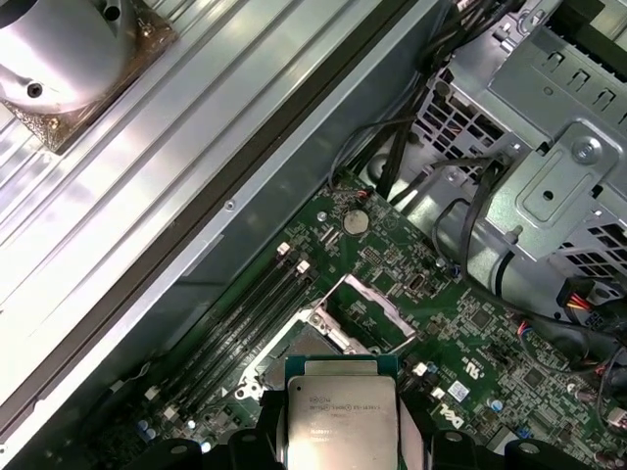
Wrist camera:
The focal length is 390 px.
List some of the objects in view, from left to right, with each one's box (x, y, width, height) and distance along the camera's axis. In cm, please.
1. green motherboard: [119, 179, 499, 286]; 29.8 cm
2. black cable: [376, 73, 53, 127]; 32.7 cm
3. black cable: [389, 171, 39, 35]; 32.9 cm
4. black cable: [430, 157, 66, 12]; 28.2 cm
5. black cable: [494, 251, 21, 47]; 30.9 cm
6. black cable: [517, 331, 95, 45]; 29.4 cm
7. black cable: [595, 347, 32, 93]; 28.2 cm

